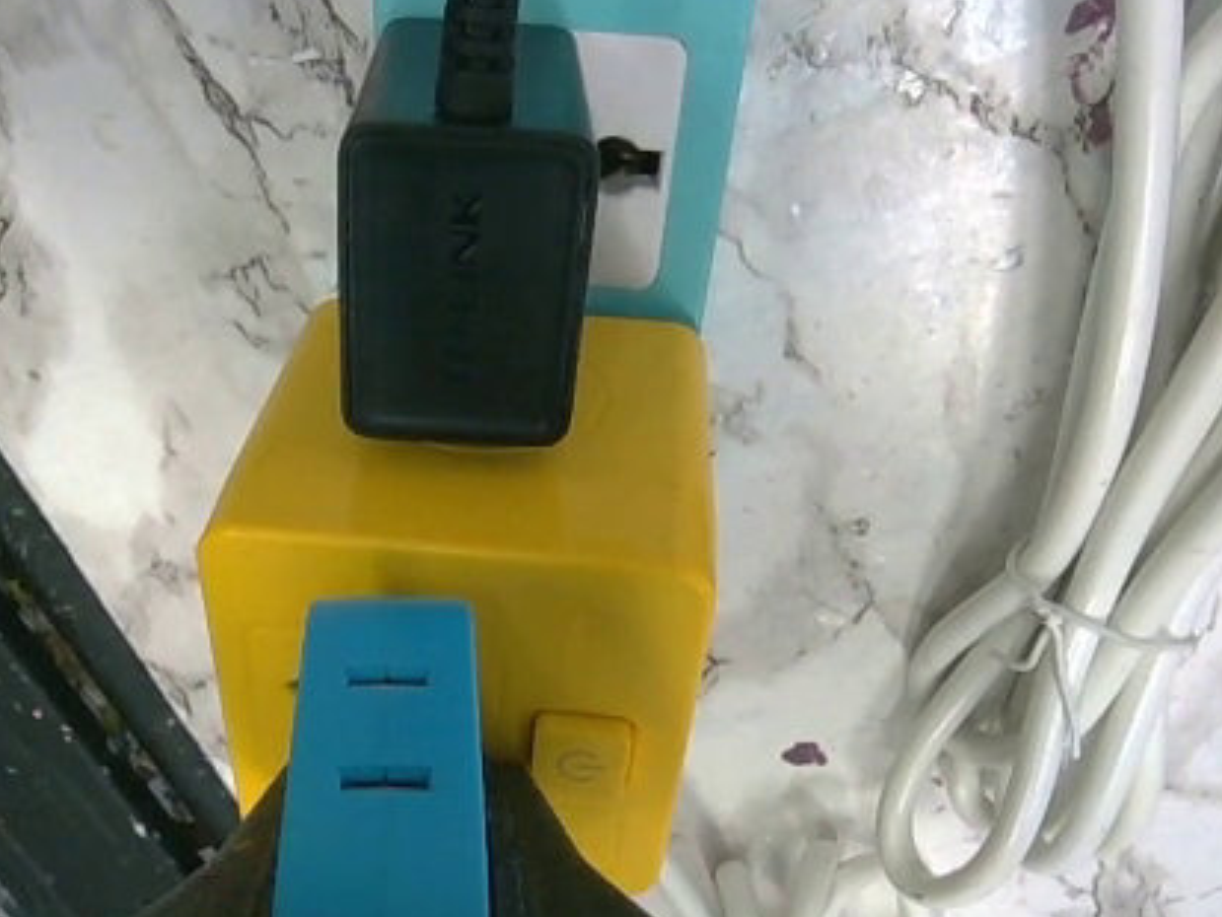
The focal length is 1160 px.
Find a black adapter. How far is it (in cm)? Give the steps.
Position in the image: (468, 152)
Edges: (341, 183), (599, 183)
Apparent size = 599 − 341 = 258 px
Actual size ≈ 2.5 cm
Distance = focal length × actual size / apparent size = 1160 × 2.5 / 258 = 11.2 cm
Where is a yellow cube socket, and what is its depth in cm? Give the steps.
Position in the image: (572, 542)
Edges: (213, 516), (711, 620)
Apparent size = √((711 − 213)² + (620 − 516)²) = 509 px
Actual size ≈ 5.7 cm
Distance = focal length × actual size / apparent size = 1160 × 5.7 / 509 = 13.0 cm
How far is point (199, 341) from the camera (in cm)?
21.8
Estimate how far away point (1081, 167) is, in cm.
17.7
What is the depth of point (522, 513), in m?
0.130
